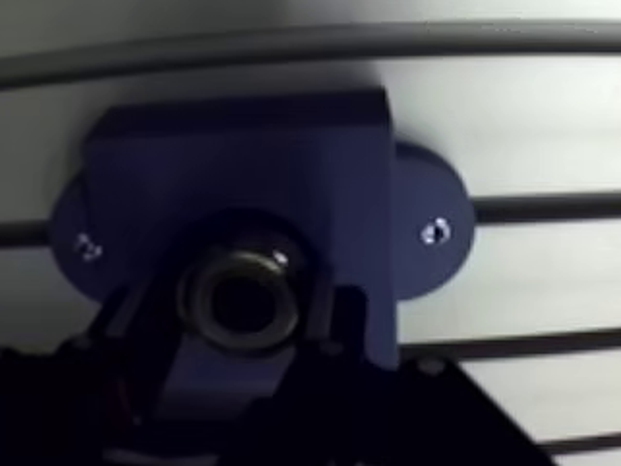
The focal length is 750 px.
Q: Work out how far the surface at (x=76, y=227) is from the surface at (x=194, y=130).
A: 53 mm
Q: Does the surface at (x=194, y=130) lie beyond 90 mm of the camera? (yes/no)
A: Yes
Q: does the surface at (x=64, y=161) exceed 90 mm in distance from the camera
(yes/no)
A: Yes
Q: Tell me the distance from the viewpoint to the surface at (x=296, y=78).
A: 186 mm
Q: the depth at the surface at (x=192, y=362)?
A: 201 mm
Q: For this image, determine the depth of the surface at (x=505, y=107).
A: 188 mm
